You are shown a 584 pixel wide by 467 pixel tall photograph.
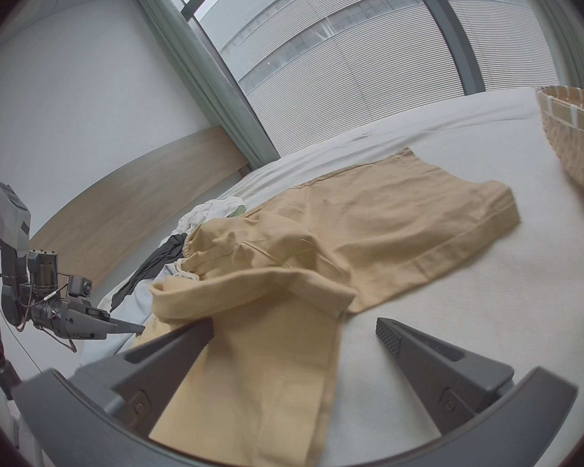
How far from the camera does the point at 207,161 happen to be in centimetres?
107.3

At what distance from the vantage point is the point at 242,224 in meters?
0.166

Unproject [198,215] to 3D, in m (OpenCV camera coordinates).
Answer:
(-0.277, -0.053, 0.488)

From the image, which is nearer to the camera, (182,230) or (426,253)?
(426,253)

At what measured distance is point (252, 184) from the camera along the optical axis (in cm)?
78.7

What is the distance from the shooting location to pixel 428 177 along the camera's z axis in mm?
167

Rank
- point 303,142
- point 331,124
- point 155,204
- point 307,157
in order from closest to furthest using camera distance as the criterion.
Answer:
1. point 307,157
2. point 155,204
3. point 331,124
4. point 303,142

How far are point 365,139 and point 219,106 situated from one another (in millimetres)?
1135

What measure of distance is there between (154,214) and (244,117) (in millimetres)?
856

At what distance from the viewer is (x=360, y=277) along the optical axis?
0.405 ft

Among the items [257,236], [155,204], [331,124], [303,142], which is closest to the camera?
[257,236]

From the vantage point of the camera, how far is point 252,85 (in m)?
1.019

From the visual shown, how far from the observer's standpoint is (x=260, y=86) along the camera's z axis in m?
1.009

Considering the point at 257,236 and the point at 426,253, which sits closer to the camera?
the point at 426,253

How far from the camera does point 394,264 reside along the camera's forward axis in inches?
4.28

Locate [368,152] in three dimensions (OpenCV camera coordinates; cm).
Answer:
(16.1, -16.9, 33.2)

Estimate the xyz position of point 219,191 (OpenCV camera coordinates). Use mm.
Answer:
(-508, -296, 1168)

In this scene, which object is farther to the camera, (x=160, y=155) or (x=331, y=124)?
(x=331, y=124)

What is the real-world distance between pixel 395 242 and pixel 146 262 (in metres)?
0.533

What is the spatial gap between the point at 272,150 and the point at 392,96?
2.853ft

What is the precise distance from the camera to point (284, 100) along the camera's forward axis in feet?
3.330

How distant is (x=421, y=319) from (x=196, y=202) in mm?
1171

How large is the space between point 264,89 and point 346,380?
1.448m
